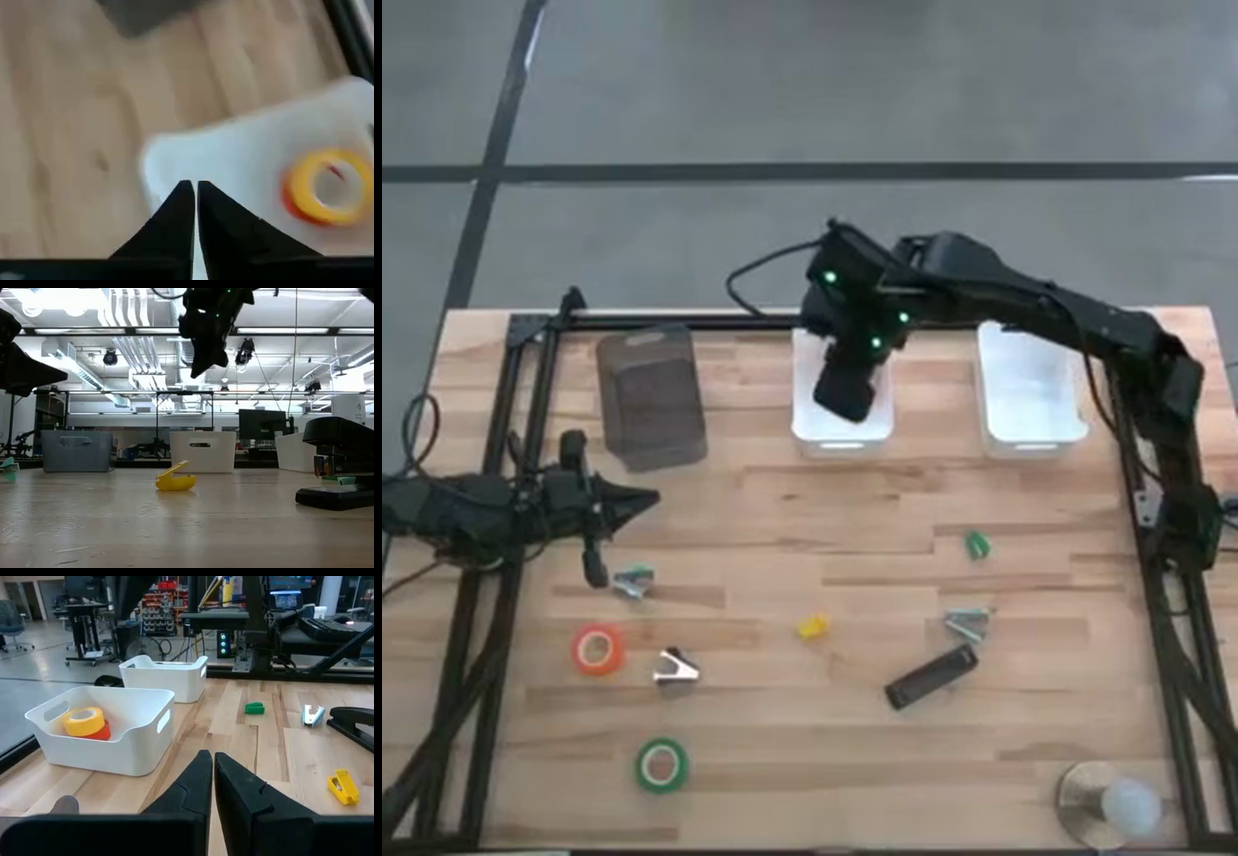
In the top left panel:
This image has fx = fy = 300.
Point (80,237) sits 302 mm from the camera.
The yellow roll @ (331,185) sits 257 mm from the camera.
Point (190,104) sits 319 mm from the camera.
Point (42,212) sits 306 mm from the camera.
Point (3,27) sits 336 mm from the camera.
